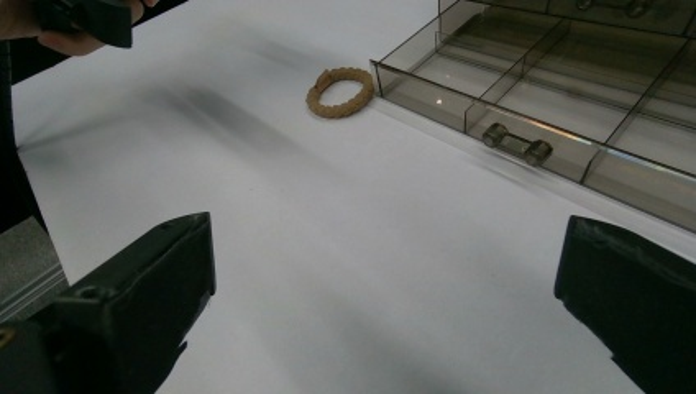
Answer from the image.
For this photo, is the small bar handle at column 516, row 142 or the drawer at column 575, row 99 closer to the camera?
small bar handle
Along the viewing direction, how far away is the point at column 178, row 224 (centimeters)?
7.7
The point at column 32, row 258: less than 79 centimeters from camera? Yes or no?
No
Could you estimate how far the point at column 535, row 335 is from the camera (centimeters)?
14.6
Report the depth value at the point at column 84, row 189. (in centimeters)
27.6
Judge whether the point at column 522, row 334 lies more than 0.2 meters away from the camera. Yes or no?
No
